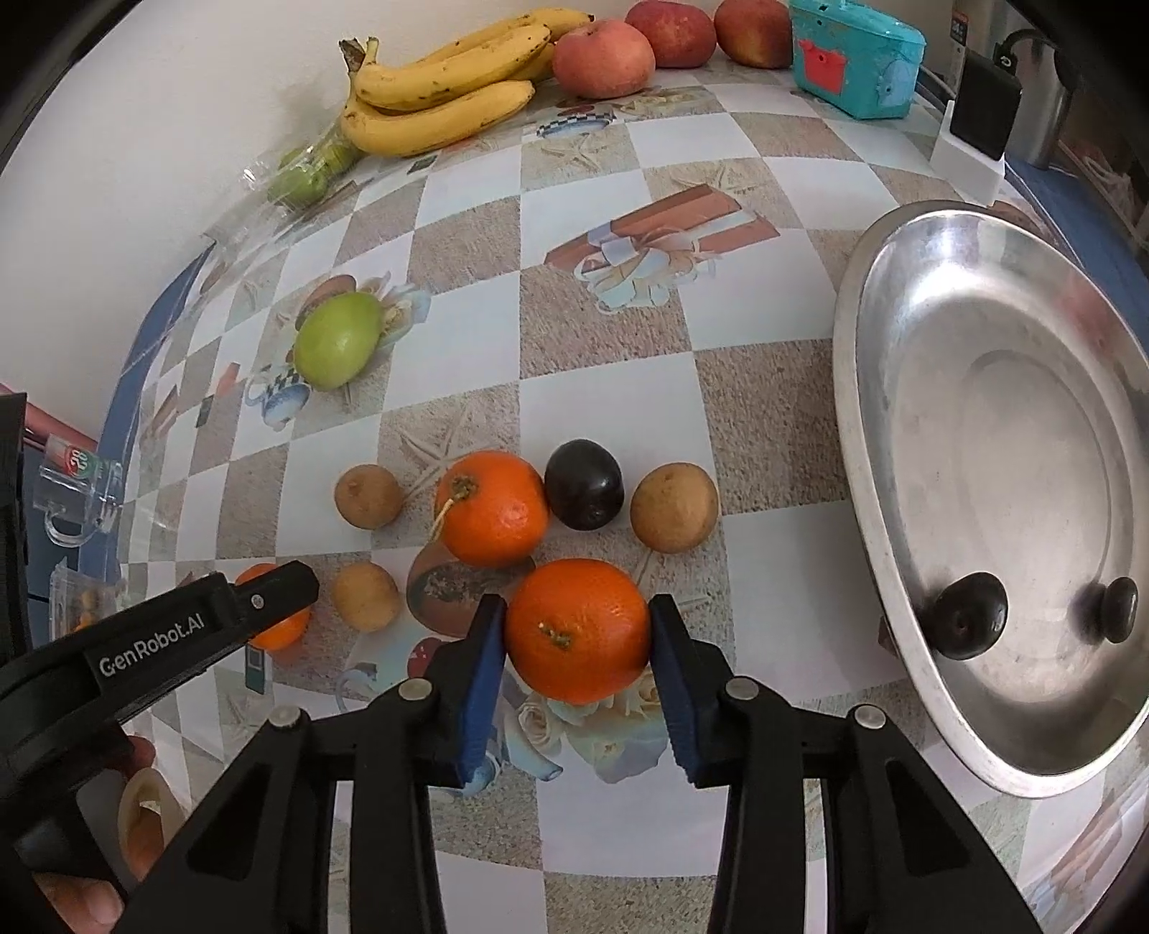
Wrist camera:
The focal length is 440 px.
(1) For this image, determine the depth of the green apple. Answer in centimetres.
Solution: around 16.7cm
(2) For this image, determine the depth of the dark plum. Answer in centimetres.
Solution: around 12.5cm
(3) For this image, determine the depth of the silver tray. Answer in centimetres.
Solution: around 12.1cm
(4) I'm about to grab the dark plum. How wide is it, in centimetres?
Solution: around 2.3cm
